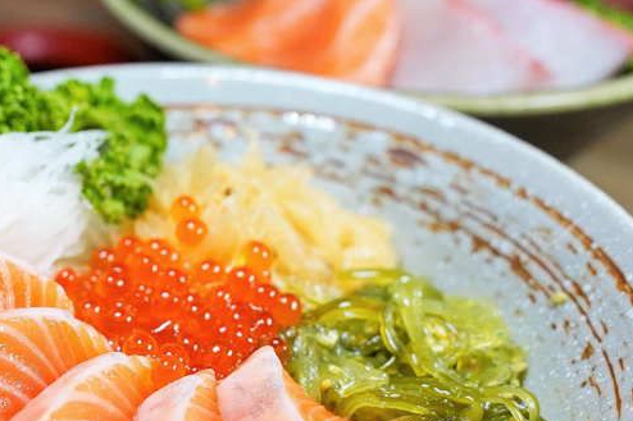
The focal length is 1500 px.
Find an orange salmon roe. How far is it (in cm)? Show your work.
Position in the image: (182, 301)
Edges: (57, 280), (297, 321)
Apparent size = √((297 − 57)² + (321 − 280)²) = 243 px
Actual size ≈ 5.2 cm
Depth = focal length × actual size ÷ apparent size = 1500 × 5.2 ÷ 243 = 32.1 cm
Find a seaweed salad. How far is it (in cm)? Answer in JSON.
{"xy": [420, 367], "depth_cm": 31.3}
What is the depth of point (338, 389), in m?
0.309
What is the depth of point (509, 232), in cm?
33.6
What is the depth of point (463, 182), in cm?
34.6
